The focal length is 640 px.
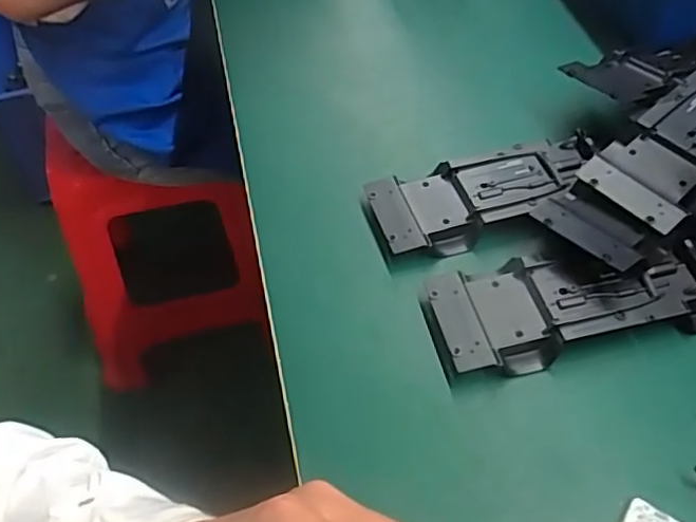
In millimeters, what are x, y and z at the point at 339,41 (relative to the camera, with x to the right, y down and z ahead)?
(-8, -211, 612)

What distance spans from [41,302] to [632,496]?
1.352 m

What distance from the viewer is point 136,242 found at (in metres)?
1.368

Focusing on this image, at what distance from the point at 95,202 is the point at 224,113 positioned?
0.265 metres

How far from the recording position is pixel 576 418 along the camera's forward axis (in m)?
0.359

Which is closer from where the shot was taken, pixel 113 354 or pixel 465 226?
pixel 465 226

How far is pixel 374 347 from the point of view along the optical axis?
0.403 meters

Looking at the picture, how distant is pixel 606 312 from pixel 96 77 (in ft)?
2.083

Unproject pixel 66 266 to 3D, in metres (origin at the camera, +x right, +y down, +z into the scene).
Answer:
(-0.617, 0.013, 1.429)

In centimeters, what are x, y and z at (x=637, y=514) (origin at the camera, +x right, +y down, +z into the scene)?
(14.8, 13.0, 31.9)

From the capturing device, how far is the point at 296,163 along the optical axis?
502mm

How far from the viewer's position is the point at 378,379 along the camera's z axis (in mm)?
386

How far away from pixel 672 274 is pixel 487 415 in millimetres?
156

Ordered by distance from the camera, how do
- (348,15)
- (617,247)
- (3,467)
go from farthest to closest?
(348,15), (617,247), (3,467)

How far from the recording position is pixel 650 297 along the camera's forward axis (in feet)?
1.269

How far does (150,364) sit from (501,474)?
0.923m

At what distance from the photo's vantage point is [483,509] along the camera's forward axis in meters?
0.328

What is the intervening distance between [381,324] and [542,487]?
0.458ft

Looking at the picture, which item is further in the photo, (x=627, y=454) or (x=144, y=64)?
(x=144, y=64)

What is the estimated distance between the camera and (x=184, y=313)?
1.146m

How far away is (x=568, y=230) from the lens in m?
0.403

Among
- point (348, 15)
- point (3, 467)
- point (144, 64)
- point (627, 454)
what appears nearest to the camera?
point (3, 467)

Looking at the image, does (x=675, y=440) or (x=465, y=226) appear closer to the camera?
(x=675, y=440)
